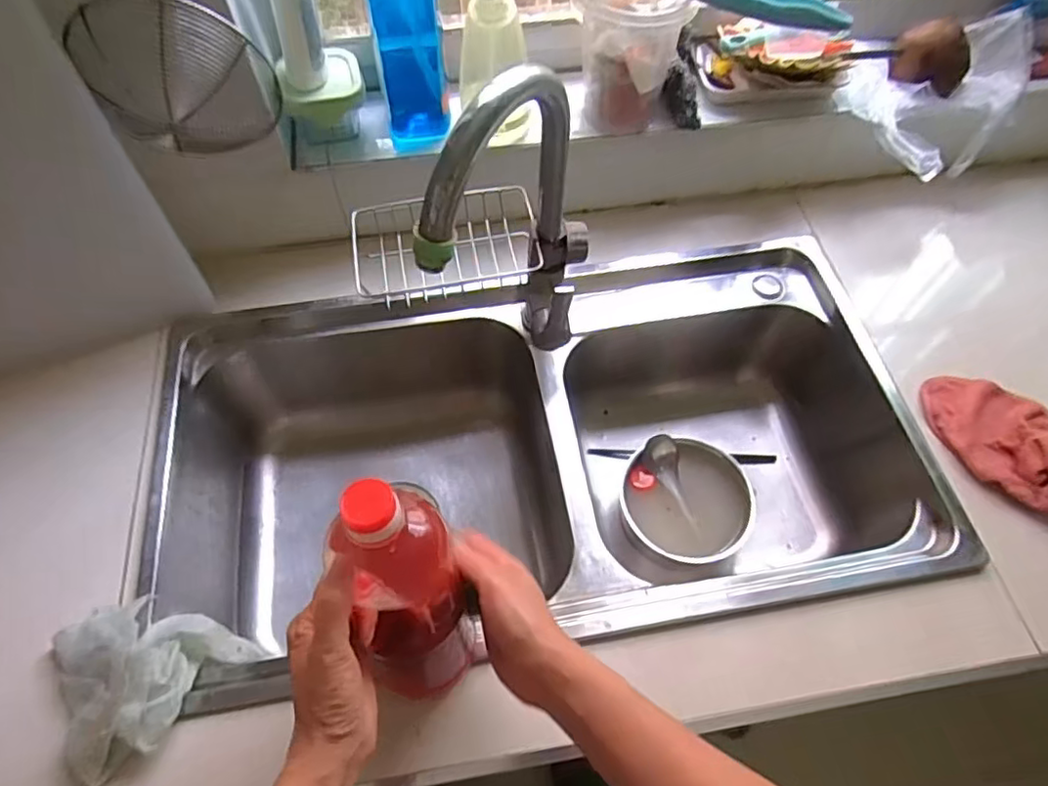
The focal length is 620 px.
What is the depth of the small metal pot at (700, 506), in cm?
77.0
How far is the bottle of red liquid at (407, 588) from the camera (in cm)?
44.3
